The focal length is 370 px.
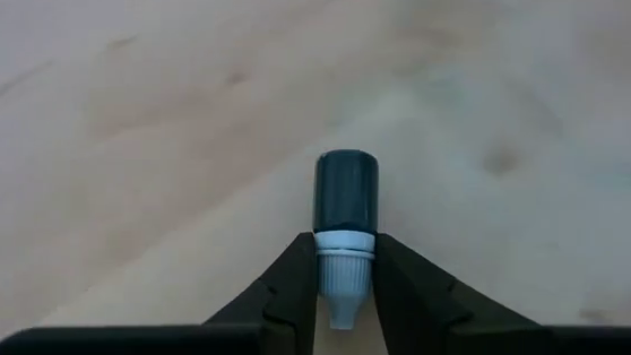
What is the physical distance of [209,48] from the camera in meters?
0.14

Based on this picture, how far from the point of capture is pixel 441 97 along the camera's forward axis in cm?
13.2

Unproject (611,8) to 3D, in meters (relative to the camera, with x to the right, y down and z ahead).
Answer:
(0.114, -0.065, 0.143)

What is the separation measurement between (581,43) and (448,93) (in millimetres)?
55

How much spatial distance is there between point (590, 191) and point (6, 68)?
8.67 inches

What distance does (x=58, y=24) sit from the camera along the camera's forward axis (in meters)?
0.15

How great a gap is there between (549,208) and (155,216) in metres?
0.13

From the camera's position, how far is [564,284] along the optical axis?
0.11 meters

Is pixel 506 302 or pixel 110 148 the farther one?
pixel 110 148

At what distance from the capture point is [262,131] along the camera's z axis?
0.427 ft

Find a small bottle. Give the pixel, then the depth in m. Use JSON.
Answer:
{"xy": [347, 196], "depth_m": 0.101}

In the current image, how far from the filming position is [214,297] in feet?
0.36

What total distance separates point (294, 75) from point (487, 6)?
0.08 m

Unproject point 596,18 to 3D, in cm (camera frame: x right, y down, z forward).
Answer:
(10.7, -6.1, 14.2)

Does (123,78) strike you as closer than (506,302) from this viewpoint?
No

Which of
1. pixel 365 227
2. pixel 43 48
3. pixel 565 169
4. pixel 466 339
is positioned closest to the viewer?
pixel 466 339

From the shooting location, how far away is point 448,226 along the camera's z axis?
11.6cm

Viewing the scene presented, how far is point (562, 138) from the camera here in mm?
125
